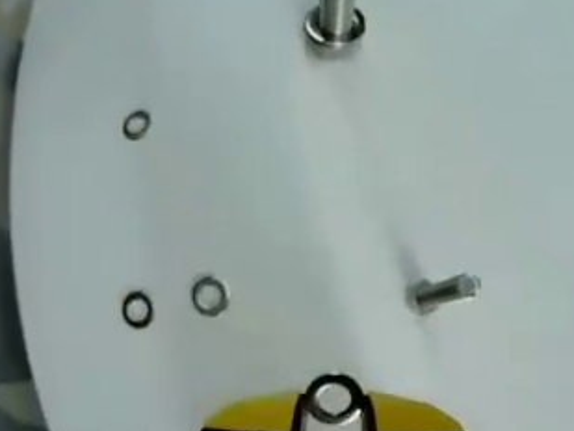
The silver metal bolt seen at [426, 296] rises 0.059m from the table.
